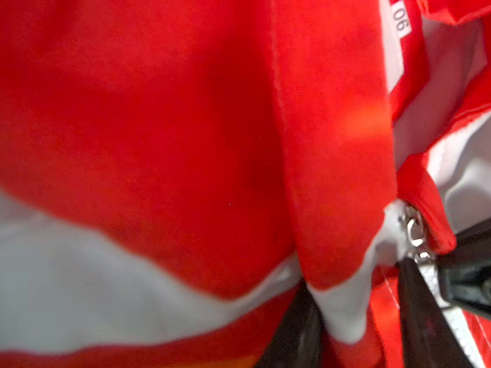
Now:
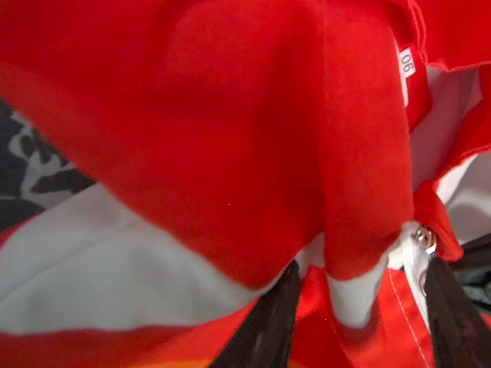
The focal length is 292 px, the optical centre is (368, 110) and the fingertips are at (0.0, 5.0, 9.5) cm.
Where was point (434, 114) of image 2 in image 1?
[432, 86]
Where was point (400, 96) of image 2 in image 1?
[379, 50]
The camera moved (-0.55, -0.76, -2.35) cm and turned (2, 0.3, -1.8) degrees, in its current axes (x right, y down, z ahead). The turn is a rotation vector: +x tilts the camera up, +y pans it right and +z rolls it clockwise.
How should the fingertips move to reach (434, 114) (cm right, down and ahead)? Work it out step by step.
In image 1: (432, 86)
Lens distortion: small, but non-square pixels can throw off triangulation
Estimated depth: about 11.4 cm
Right of the camera = (x - centre x) * depth / focal length = (434 - 368) * 11.4 / 292 = 2.6 cm
Down from the camera = (y - centre y) * depth / focal length = (114 - 110) * 11.4 / 292 = 0.2 cm
From the fingertips = (right, down, depth) - fingertips = (2.6, 0.2, 11.4) - (0.0, 5.0, 9.5) = (2.6, -4.8, 1.9) cm
Would the fingertips close on that exact spot? no
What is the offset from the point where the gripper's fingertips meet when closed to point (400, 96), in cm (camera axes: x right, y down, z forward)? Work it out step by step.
In image 1: (379, 50)
Lens distortion: small
With the camera's turn undone = (379, 50) rotated by (-2, -0.3, 1.8) degrees = (379, 61)
Parallax in y = 61 - 96 = -35 px
Pixels from centre = 61 - 110 = -49 px
Depth = (focal length * move down - pixels from centre * move ahead) / parallax = (292 * (-0.76) - (-49) * (-2.35)) / (-35) = (-221.92 - 115.15) / (-35) = -337.07 / (-35) = 9.6 cm
Right of the camera = (x - centre x) * depth / focal length = (400 - 368) * 9.6 / 292 = 1.1 cm
Down from the camera = (y - centre y) * depth / focal length = (96 - 110) * 9.6 / 292 = -0.5 cm
From the fingertips = (right, down, depth) - fingertips = (1.1, -0.5, 9.6) - (0.0, 5.0, 9.5) = (1.1, -5.5, 0.1) cm
Would the fingertips close on that exact spot? no
